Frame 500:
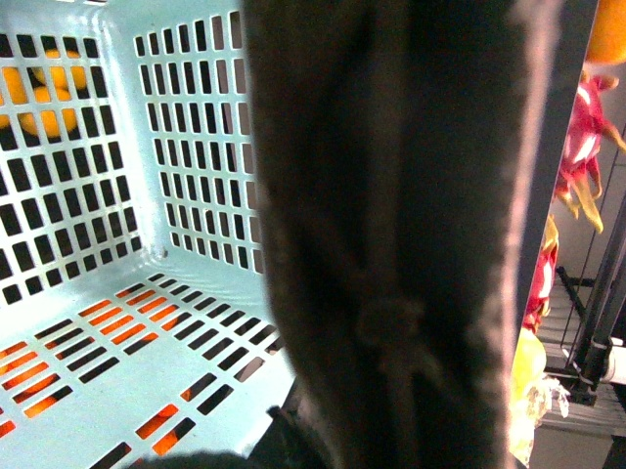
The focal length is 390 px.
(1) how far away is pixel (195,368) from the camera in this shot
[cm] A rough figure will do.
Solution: 25 cm
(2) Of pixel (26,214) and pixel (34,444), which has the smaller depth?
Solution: pixel (34,444)
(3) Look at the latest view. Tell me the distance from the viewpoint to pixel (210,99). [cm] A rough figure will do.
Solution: 28 cm
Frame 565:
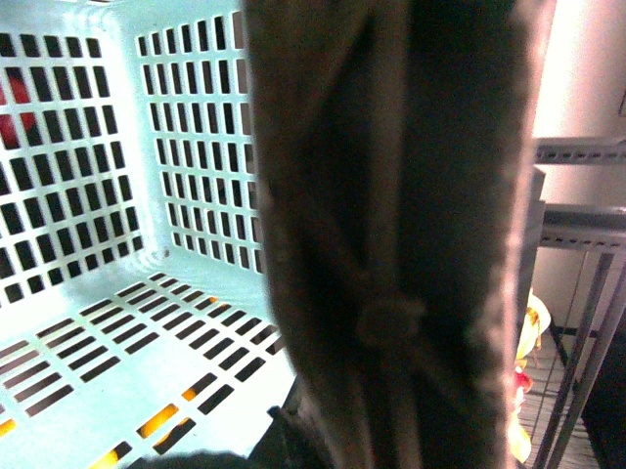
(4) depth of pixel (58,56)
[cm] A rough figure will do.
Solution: 26 cm
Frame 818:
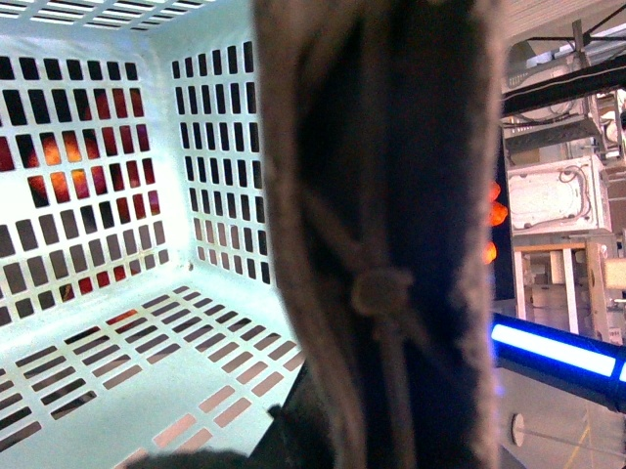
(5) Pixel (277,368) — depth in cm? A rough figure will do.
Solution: 26 cm
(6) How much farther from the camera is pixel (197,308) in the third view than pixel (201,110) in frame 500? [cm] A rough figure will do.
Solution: 5 cm
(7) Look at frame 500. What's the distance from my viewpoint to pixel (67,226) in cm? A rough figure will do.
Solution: 30 cm
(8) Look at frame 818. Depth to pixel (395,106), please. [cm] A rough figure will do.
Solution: 7 cm
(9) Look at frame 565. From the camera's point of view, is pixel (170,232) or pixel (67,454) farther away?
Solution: pixel (170,232)
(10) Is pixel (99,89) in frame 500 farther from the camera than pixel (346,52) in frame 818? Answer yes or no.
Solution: yes
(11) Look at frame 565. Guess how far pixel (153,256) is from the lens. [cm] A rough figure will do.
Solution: 34 cm
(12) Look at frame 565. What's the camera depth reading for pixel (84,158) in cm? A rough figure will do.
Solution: 29 cm
